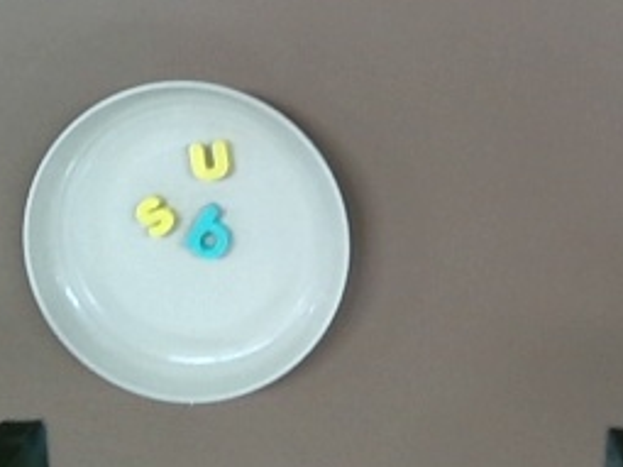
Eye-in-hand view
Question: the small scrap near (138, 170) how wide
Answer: I can't spot any small scrap.

